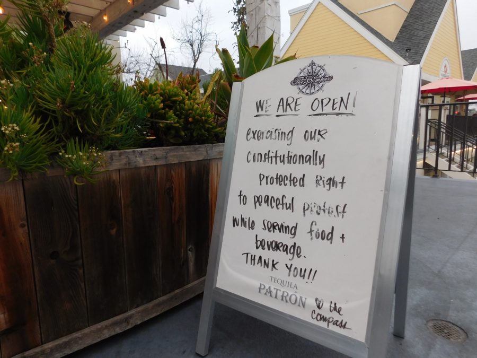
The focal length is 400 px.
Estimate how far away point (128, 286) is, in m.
1.617
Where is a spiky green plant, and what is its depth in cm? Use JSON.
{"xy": [178, 112], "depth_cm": 176.7}
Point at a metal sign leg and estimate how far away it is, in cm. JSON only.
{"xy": [405, 247], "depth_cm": 149.9}
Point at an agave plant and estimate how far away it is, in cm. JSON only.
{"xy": [238, 75], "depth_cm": 200.5}
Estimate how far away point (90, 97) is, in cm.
132.3
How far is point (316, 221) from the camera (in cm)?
131.4
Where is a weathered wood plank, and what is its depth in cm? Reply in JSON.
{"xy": [56, 256], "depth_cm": 140.6}
